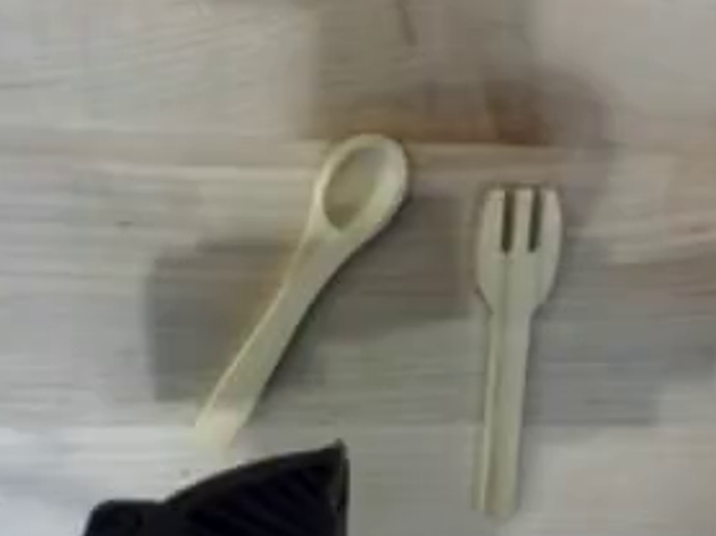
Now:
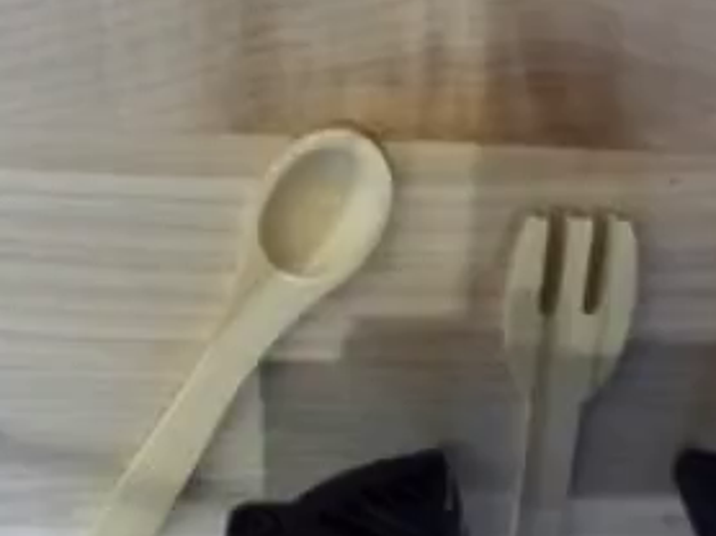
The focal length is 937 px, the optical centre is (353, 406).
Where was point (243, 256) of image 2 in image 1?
[311, 220]
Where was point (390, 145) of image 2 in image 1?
[407, 145]
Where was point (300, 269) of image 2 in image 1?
[346, 229]
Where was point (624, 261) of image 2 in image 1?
[552, 218]
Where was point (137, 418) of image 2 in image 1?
[232, 339]
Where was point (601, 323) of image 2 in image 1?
[539, 259]
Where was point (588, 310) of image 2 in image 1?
[531, 250]
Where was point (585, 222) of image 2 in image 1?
[527, 193]
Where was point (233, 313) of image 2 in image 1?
[303, 258]
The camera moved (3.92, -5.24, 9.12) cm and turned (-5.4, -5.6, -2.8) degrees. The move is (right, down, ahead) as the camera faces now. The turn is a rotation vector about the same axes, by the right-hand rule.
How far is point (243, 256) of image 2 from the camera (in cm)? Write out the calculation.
Match in image 1: (311, 220)
Lens distortion: small
With the camera's turn undone = (311, 220) rotated by (5.4, 5.6, 2.8) degrees = (414, 126)
Disparity in x = 414 - 243 = 171 px
Pixels from centre = 414 - 353 = 61 px
Depth = (focal length * move right - pixels from centre * move ahead) / disparity = (937 * 3.92 - 61 * 9.12) / 171 = (3673.04 - 556.32) / 171 = 3116.72 / 171 = 18.2 cm
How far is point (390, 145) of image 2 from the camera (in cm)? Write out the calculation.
Match in image 1: (407, 145)
Lens distortion: small
With the camera's turn undone = (407, 145) rotated by (5.4, 5.6, 2.8) degrees = (518, 49)
Disparity in x = 518 - 390 = 128 px
Pixels from centre = 518 - 353 = 165 px
Depth = (focal length * move right - pixels from centre * move ahead) / disparity = (937 * 3.92 - 165 * 9.12) / 128 = (3673.04 - 1504.8) / 128 = 2168.24 / 128 = 16.9 cm
